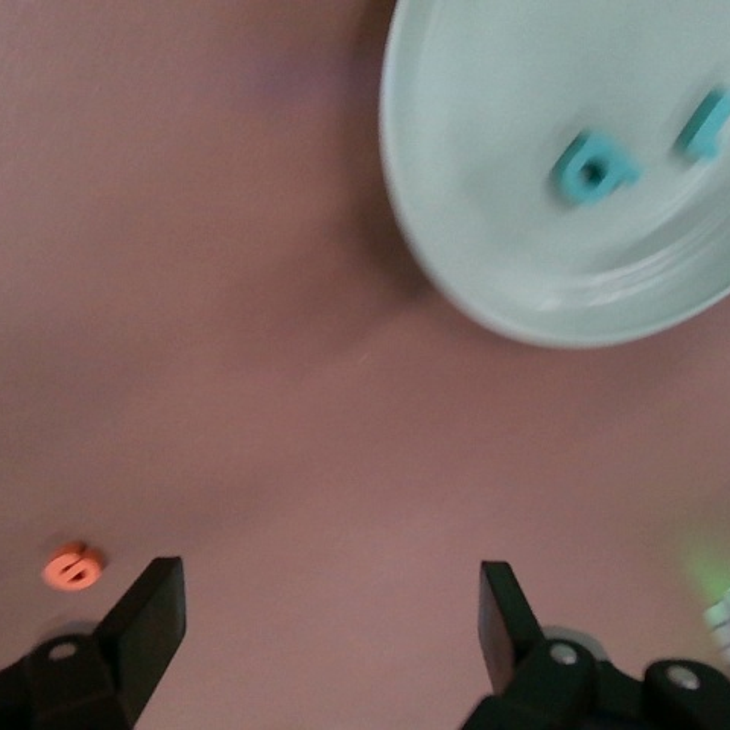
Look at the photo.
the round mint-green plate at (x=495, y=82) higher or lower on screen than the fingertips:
higher
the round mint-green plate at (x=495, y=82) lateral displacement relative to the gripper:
5.6 centimeters right
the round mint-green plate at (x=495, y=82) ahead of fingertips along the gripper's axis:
7.2 centimeters
